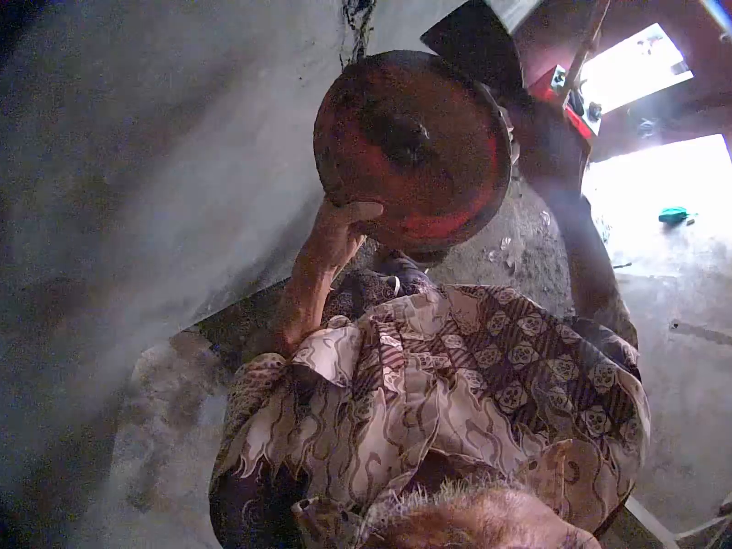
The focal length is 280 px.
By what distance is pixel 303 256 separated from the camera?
0.370 metres

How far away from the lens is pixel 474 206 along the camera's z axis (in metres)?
0.400

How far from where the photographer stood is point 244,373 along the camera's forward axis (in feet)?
1.086

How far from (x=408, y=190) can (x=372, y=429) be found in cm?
30.3

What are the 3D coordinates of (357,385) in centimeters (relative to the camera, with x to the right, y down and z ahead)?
(-0.8, 9.9, 23.9)

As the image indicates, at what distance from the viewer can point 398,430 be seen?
7.75 inches

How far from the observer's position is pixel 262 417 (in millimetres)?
230

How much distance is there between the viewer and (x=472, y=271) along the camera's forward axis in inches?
104.48

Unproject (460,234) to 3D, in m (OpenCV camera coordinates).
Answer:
(0.141, -0.061, 0.407)

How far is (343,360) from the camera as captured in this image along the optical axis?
0.282m

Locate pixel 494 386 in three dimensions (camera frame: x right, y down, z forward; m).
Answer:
(0.122, 0.105, 0.233)

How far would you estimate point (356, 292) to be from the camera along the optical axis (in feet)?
1.926

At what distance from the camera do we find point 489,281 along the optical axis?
8.471 ft

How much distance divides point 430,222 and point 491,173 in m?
0.135
